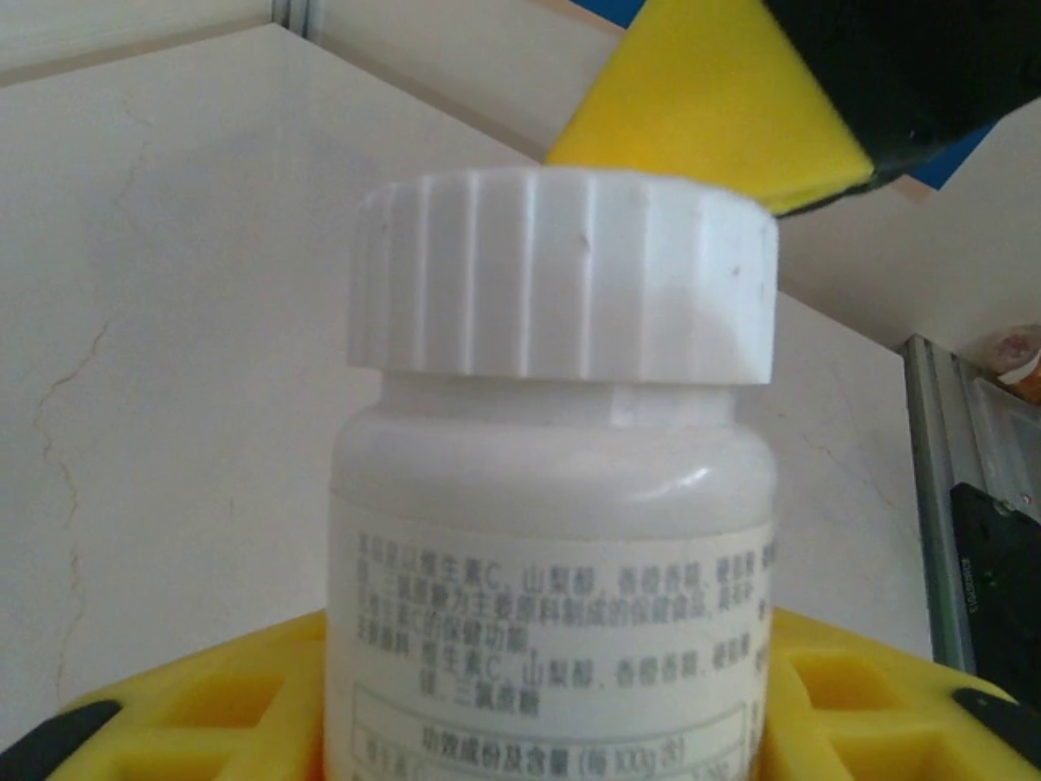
Question: In the real world, how long is the ribbed white cap in centimetres?
Answer: 4.1 centimetres end to end.

Question: The ribbed white cap — how wide is it in reality in centimetres?
Answer: Looks like 1.7 centimetres.

Question: The white bottle located at (550, 532) to the ribbed white cap located at (500, 272), how far in centimetres?
Answer: About 2.1 centimetres apart.

